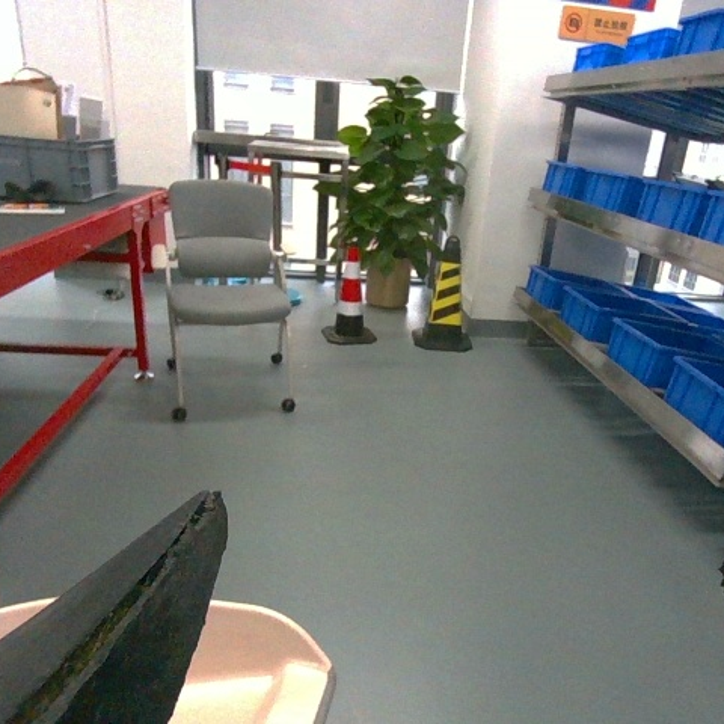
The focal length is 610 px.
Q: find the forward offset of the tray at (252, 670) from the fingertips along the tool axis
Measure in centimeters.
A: Looks like 8.1 cm.
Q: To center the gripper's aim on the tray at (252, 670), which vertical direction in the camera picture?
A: Move the hand down.
